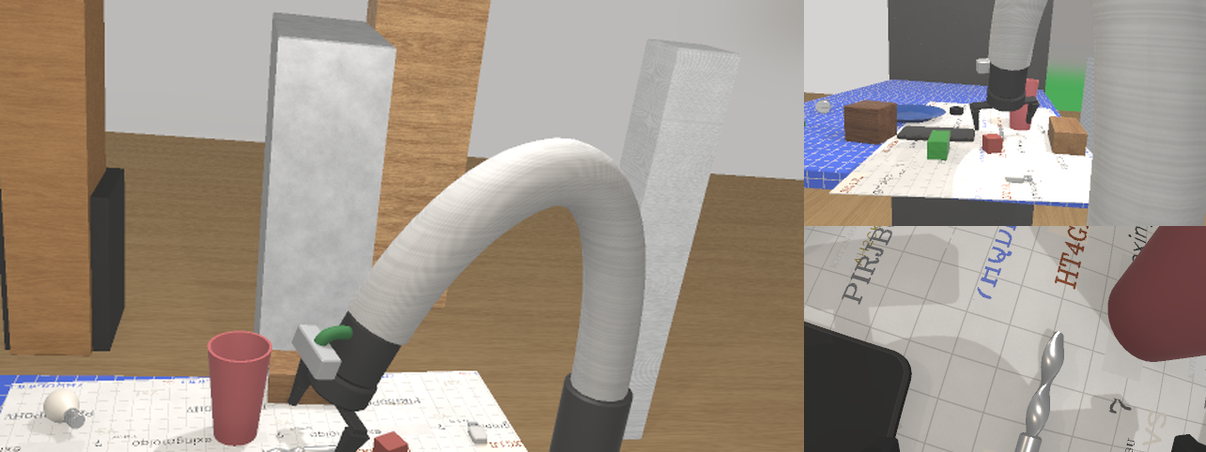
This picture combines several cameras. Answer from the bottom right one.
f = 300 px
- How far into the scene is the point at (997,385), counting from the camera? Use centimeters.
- 12.6 cm.
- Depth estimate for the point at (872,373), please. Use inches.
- 4.5 in.
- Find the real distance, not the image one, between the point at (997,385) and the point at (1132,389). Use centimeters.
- 6.3 cm.
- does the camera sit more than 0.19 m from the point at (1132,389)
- No.
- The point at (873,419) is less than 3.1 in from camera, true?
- No.
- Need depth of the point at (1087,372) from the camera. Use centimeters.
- 13.1 cm.
